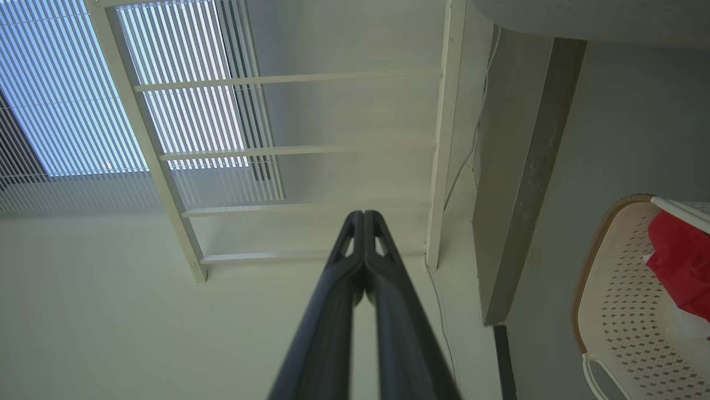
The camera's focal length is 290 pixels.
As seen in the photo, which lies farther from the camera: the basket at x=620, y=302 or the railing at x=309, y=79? railing
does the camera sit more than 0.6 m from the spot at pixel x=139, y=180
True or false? true
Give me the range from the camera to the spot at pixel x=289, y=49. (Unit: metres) 0.880
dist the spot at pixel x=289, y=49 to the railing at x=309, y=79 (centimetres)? 22.2
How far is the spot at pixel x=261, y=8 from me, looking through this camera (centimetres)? 81.1
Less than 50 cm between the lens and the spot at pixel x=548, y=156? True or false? false
